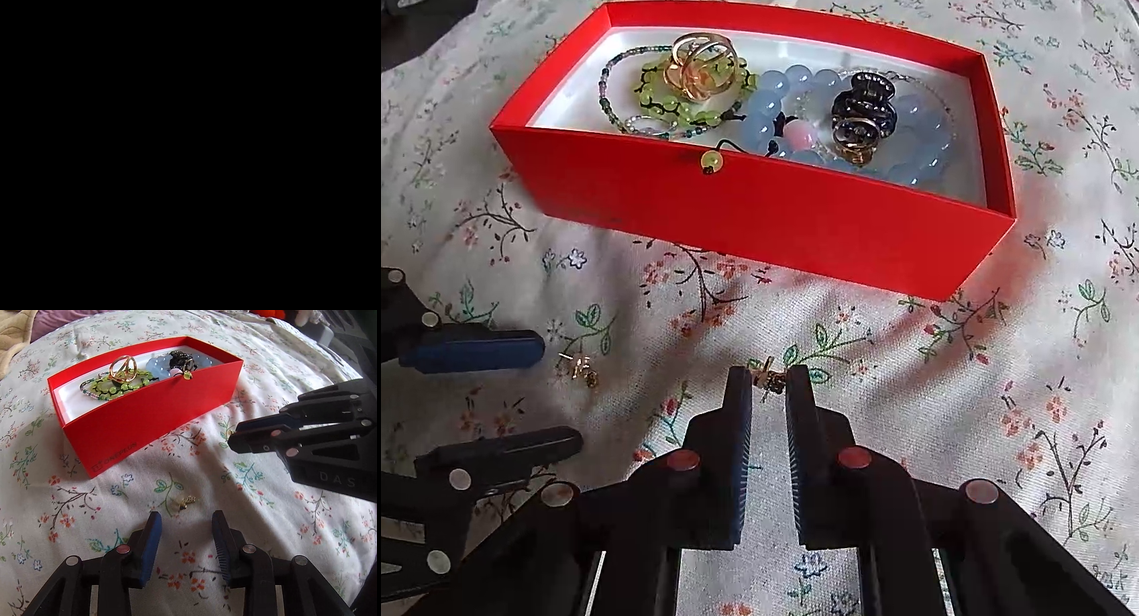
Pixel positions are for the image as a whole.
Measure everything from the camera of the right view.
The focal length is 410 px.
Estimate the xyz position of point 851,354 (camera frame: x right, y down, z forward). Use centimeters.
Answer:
(3.3, 1.7, 14.4)

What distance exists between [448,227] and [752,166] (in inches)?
6.69

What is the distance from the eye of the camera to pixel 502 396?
137 mm

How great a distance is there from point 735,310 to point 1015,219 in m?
0.099

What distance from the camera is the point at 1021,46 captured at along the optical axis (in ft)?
0.681

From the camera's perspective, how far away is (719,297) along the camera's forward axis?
0.152 metres

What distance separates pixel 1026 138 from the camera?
0.592 feet

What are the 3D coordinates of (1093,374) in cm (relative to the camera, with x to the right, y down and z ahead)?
(13.8, 3.1, 12.9)

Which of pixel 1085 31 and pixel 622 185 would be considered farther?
pixel 1085 31

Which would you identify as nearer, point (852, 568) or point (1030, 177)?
point (852, 568)

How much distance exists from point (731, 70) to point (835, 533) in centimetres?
15.9

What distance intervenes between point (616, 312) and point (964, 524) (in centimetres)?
13.3

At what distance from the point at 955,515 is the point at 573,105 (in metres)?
0.188

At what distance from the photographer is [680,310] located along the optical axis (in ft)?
0.495

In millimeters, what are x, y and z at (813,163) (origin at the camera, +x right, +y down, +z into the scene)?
(18, -47, 128)

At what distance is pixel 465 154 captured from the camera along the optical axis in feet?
0.615

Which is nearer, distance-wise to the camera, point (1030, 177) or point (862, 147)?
point (862, 147)

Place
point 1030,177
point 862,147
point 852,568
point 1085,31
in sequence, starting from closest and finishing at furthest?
point 852,568 → point 862,147 → point 1030,177 → point 1085,31

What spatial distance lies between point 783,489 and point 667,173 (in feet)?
0.354

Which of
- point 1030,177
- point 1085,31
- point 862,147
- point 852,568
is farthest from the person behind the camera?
point 1085,31

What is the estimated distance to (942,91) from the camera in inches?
5.65

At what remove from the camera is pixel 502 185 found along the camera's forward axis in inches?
6.72

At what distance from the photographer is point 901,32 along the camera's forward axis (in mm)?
137
